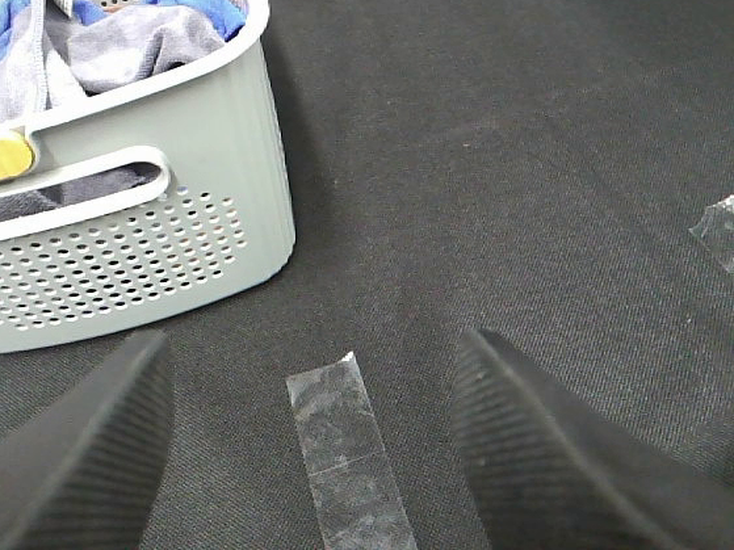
Which way is the tape strip from the gripper, left or right? Return JSON. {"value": "right"}
Compute the lateral displacement of the grey basket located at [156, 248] from the center of the fingertips. Report lengths in inches. Return JSON. Positive means right. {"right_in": -3.4}
Ignoring left-right and up-down, how far ahead of the fingers along the gripper's axis is the tape strip in inches? Return JSON. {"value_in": 7.5}
Still short of the grey basket after the jaws advance 20 inches straight ahead? Return JSON. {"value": false}
Please tell me how far I should go up or down in the end effector's frame to center on the tape strip. Report lengths in inches. Return JSON. Positive means up. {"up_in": -7.2}
